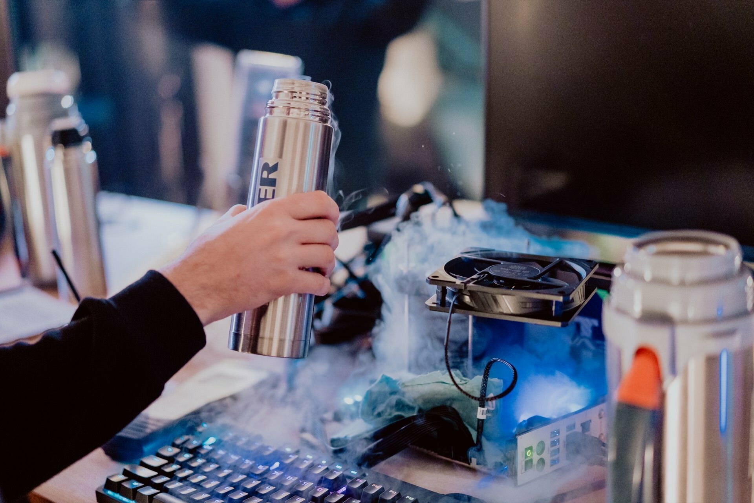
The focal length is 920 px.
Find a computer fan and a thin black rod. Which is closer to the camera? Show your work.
Computer fan: pixel (513, 286), depth: about 77.4 cm
Thin black rod: pixel (66, 276), depth: about 116.3 cm
Comparison: 77.4 < 116.3
Closer: computer fan
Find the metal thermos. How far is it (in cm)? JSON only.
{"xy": [280, 178], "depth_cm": 79.4}
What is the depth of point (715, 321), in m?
0.58
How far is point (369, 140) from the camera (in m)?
1.39
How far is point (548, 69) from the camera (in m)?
0.97
